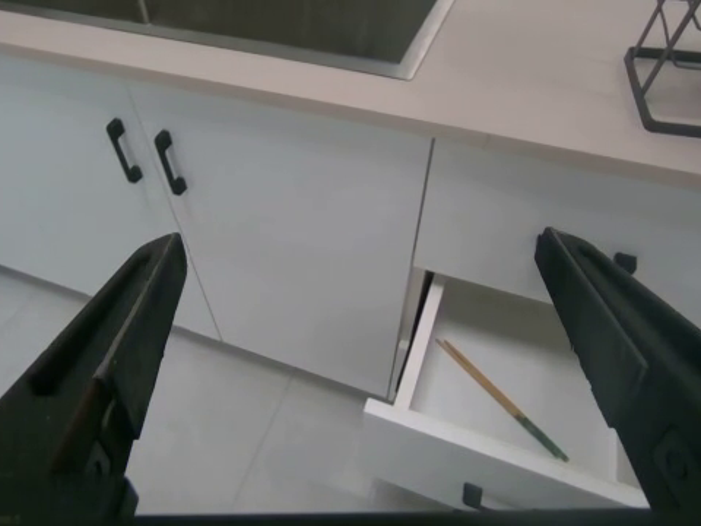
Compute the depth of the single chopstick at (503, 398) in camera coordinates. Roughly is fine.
About 709 mm
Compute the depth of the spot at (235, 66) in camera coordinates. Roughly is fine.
About 525 mm
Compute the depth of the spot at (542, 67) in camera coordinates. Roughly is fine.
About 540 mm
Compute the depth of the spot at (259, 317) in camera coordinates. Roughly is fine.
About 870 mm
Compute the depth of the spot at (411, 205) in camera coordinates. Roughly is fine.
About 562 mm
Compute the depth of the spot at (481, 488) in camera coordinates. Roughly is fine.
About 571 mm
